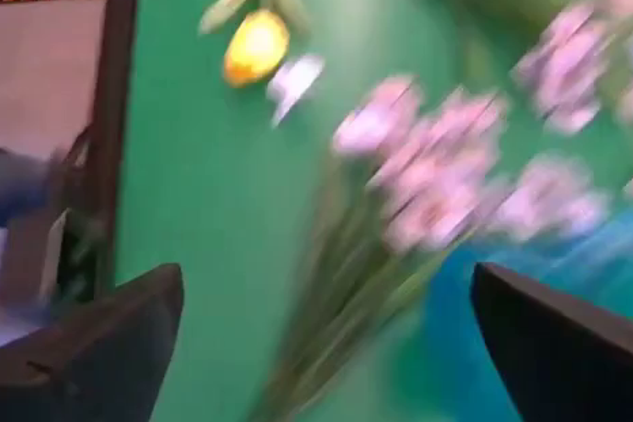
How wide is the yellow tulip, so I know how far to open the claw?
approximately 3.1 centimeters
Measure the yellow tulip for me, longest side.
approximately 5.3 centimeters
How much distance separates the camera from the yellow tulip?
approximately 26.8 centimeters
